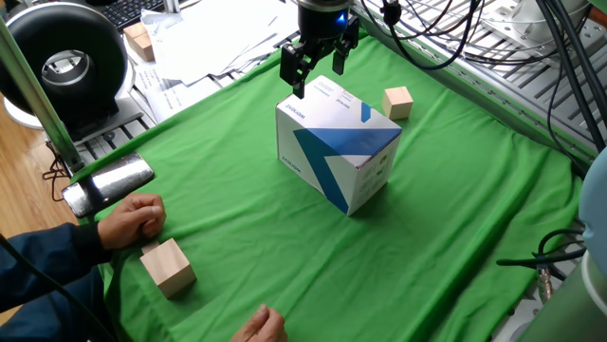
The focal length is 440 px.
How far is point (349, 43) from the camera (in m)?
0.729
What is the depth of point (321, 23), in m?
0.617
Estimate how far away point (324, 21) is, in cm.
61.5
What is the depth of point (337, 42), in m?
0.679
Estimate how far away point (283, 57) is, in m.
0.659
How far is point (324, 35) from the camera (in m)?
0.632
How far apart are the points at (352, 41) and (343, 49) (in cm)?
2.6
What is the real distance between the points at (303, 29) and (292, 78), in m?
0.073
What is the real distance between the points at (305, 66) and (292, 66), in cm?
2.9
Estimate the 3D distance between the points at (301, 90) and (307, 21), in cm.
11.9
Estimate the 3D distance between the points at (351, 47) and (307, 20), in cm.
13.2
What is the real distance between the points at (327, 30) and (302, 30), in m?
0.041
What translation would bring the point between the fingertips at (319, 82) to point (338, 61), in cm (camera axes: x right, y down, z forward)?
3.2, -3.6, 0.1
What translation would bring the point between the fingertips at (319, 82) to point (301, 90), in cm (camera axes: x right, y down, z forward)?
-3.0, 2.1, -3.7
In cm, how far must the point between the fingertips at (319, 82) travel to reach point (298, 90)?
5.4
